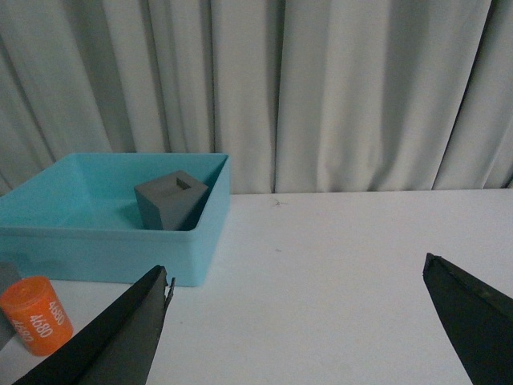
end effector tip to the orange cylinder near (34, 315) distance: 35.0 cm
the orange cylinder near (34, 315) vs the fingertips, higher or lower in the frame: lower
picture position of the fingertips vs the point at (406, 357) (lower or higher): higher
